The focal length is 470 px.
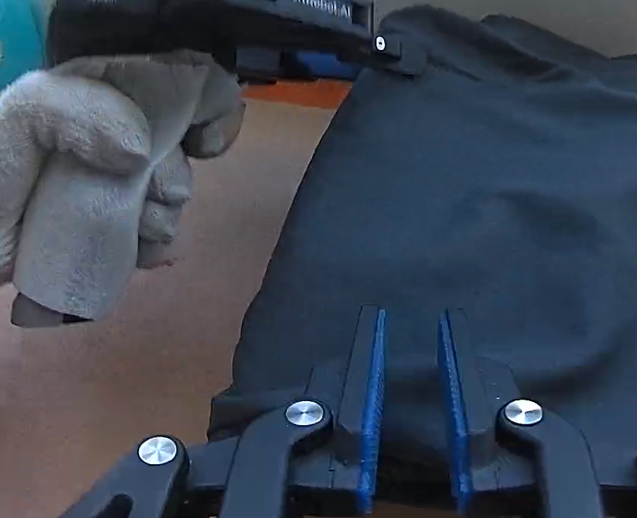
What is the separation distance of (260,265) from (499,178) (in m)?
0.14

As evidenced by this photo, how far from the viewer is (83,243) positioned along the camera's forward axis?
147mm

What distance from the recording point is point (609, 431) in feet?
0.38

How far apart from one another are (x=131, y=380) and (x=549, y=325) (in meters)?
0.19

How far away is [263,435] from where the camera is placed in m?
0.07

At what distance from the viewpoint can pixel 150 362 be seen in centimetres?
22.8

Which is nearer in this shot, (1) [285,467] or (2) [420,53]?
(1) [285,467]

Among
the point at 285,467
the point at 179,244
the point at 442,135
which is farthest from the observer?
the point at 179,244

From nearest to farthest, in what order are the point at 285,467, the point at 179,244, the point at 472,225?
the point at 285,467 < the point at 472,225 < the point at 179,244

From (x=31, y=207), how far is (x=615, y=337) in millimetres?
197

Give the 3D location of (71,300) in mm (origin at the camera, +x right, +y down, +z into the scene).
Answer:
(-88, 17, 152)

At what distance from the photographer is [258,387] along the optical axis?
154 millimetres

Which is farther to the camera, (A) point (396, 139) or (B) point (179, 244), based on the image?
(B) point (179, 244)

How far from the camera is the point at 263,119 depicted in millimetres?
338

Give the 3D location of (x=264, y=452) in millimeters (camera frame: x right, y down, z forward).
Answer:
(-9, 31, 71)

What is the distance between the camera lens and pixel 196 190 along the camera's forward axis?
299 millimetres

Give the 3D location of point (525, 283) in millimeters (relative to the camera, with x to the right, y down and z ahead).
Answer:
(70, 9, 151)

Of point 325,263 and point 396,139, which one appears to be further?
point 396,139

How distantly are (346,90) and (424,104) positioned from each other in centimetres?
14.6

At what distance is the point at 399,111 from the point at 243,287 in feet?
0.40

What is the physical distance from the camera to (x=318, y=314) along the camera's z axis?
162 millimetres

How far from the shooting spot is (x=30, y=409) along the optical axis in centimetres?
21.6

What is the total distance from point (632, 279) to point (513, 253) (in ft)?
0.15
